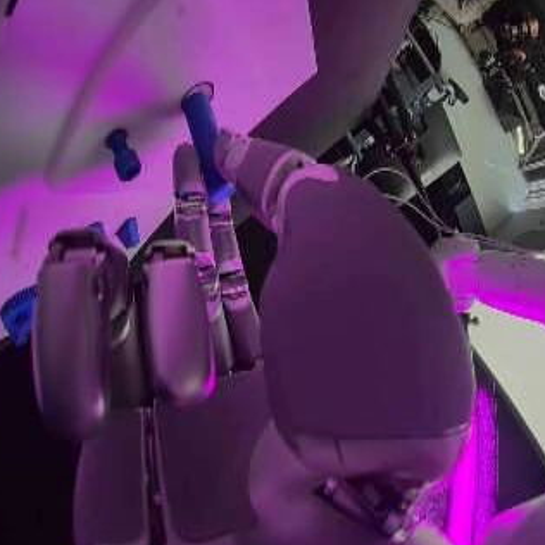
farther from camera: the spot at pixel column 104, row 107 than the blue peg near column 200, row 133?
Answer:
no
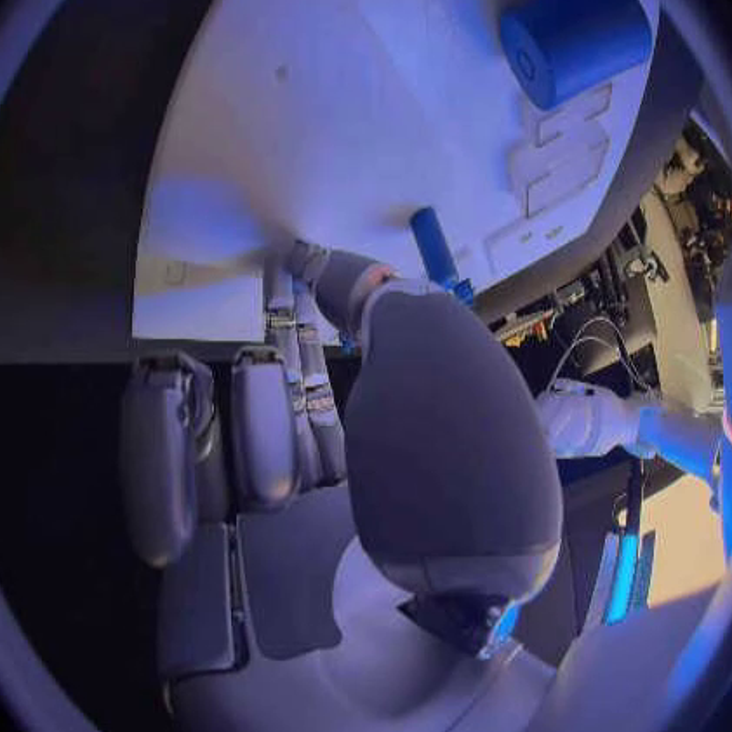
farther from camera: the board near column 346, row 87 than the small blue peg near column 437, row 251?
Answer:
no
